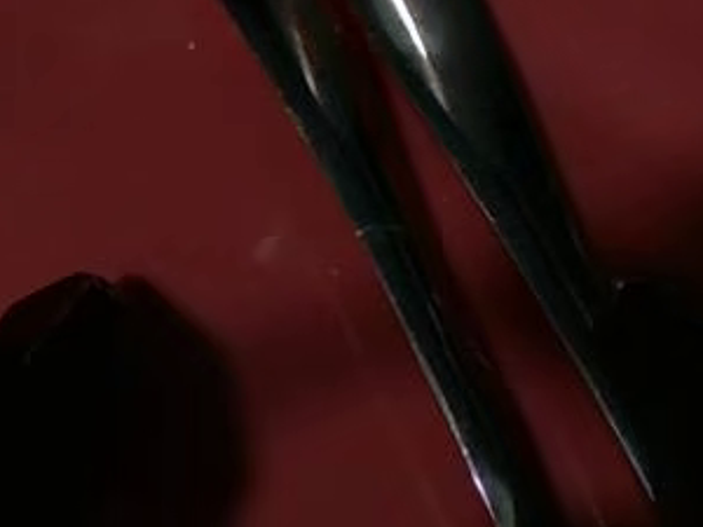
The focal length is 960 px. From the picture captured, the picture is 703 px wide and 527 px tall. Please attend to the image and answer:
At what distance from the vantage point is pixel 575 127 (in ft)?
0.373

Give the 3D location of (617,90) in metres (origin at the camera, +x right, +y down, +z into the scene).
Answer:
(0.033, -0.021, 0.118)

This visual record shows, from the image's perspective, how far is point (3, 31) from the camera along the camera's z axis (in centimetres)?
11.3

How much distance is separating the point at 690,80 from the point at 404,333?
0.051 meters

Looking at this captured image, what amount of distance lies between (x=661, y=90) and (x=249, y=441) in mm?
65

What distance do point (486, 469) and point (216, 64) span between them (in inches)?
2.27

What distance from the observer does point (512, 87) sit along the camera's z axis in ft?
0.361

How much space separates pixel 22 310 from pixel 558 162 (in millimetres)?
61

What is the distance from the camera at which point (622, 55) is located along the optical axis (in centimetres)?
12.1

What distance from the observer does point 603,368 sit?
10.1 centimetres

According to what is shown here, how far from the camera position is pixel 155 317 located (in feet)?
0.349

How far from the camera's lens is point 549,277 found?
105 mm

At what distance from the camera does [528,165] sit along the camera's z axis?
4.25 inches

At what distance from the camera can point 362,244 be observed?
0.352 ft

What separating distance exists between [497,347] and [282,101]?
1.46 inches

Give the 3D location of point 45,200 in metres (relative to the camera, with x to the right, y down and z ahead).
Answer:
(-0.036, -0.008, 0.112)

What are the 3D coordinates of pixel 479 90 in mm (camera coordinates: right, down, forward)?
(14, -20, 108)
